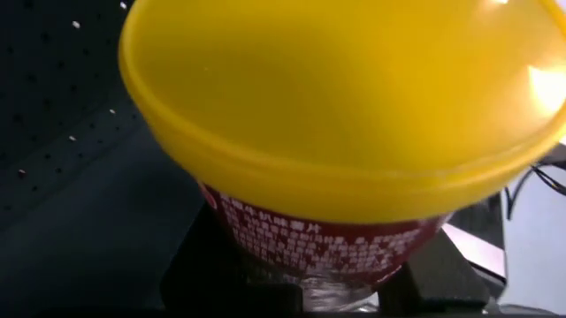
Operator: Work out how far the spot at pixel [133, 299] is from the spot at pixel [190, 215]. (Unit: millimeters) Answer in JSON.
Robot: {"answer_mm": 86}
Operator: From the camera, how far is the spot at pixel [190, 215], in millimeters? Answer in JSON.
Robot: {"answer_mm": 293}
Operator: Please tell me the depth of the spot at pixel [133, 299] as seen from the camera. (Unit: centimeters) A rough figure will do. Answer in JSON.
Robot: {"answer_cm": 24}
